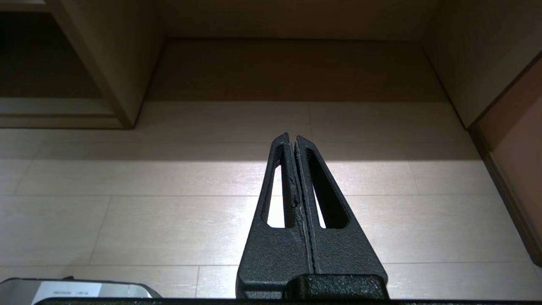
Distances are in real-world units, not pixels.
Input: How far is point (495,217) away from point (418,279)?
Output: 31.9 cm
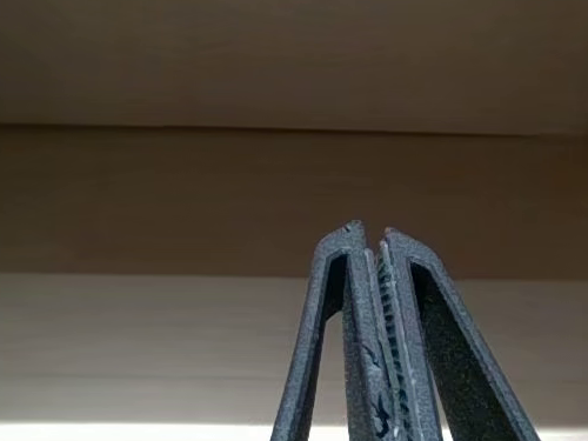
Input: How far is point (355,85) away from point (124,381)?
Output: 65.8 cm
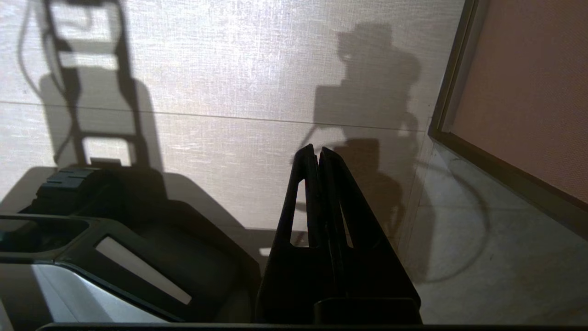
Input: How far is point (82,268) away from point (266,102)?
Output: 29.8 cm
